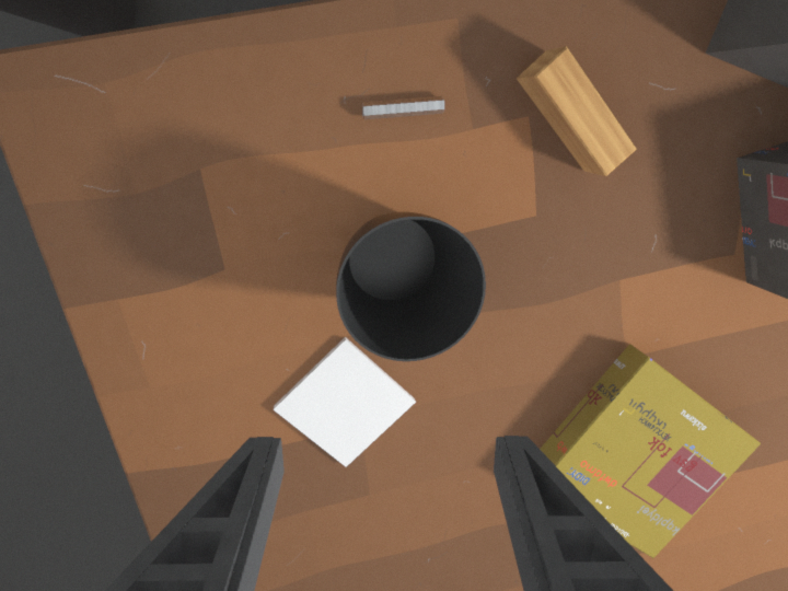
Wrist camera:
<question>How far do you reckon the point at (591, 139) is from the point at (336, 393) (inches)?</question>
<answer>7.2</answer>
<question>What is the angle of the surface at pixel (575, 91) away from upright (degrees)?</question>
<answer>90</answer>
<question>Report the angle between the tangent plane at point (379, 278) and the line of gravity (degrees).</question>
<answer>90</answer>
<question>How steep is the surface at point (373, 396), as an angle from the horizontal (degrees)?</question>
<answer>0</answer>
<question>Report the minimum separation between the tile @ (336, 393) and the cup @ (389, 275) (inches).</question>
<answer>1.0</answer>
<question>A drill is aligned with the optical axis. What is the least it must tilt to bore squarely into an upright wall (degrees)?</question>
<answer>70</answer>
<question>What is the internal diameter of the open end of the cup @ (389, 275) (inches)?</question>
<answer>2.5</answer>
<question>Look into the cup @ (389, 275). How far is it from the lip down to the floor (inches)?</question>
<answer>2.2</answer>
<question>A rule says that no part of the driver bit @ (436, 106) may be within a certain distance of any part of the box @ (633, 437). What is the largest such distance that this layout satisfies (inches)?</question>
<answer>6.8</answer>
